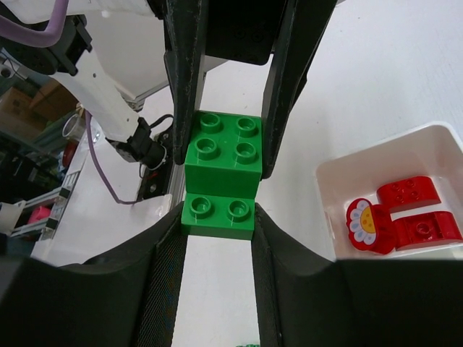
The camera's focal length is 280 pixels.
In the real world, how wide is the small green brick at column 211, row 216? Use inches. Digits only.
0.7
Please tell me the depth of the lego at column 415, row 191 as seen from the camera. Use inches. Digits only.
12.9
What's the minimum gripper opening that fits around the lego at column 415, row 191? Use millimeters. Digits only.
35
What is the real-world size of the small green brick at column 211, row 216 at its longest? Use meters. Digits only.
0.031
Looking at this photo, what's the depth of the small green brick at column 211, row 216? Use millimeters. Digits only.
122
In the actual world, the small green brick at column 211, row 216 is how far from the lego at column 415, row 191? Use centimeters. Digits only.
30.5
